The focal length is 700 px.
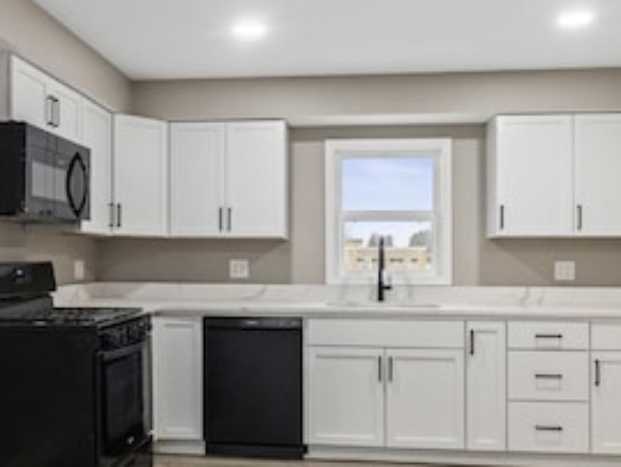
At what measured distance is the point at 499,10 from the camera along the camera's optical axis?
3507 mm

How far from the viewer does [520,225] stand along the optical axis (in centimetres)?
451

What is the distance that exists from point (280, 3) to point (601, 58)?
80.9 inches

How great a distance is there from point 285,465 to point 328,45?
2.42m

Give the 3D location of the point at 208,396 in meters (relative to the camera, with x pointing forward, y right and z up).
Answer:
(4.24, -0.63, -1.01)

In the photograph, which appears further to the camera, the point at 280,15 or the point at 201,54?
the point at 201,54

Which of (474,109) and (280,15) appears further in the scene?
(474,109)

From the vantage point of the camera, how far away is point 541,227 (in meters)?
4.50

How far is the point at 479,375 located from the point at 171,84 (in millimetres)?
2715

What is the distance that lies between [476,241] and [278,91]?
1.65 m

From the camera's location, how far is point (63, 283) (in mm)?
4238

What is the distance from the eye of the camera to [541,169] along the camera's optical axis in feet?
14.8

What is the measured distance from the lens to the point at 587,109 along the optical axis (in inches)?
177

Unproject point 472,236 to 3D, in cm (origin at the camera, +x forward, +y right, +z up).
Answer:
(481, 108, -4)

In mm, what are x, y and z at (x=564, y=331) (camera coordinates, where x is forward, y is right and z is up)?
(4097, 1459, -578)

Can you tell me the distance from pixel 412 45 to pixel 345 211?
4.29 feet

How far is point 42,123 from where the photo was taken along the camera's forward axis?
11.3 feet

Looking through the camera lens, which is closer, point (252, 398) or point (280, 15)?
point (280, 15)

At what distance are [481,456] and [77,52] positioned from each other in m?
3.26

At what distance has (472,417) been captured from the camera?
4115 mm

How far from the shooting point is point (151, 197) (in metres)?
4.57
